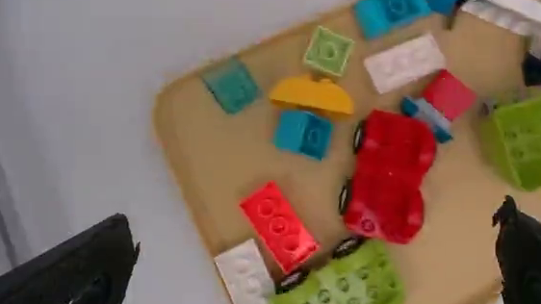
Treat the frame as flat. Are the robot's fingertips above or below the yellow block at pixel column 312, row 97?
Below.
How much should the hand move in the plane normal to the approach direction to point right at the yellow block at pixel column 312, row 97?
Left: 0.2cm / down: 5.4cm.
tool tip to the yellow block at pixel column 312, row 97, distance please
~19.5cm.
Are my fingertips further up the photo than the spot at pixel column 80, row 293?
Yes.
